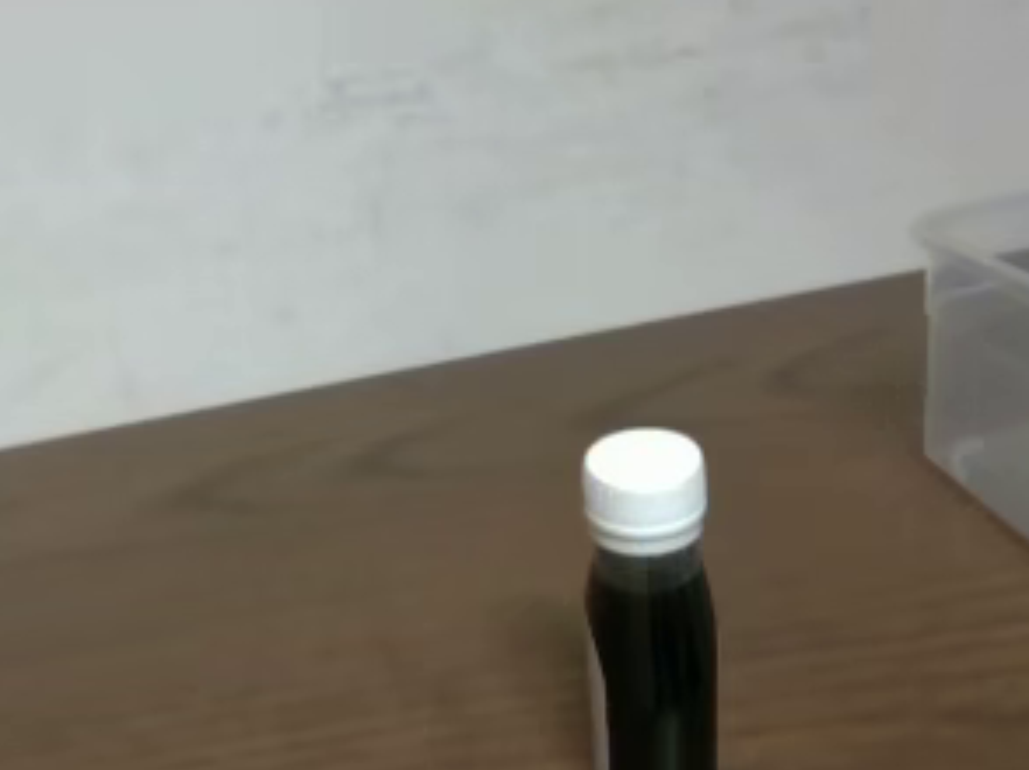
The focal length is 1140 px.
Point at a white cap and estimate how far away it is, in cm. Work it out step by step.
Position in the image: (645, 460)
Opposite edges: (644, 428), (644, 554)
Size in the image = 554 − 428 = 126 px
Actual size ≈ 3.2 cm
Distance from the camera = focal length × actual size ÷ size in the image = 1140 × 3.2 ÷ 126 = 29.0 cm
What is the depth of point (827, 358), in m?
0.569
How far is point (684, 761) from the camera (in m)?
0.308
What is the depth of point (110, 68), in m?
0.531
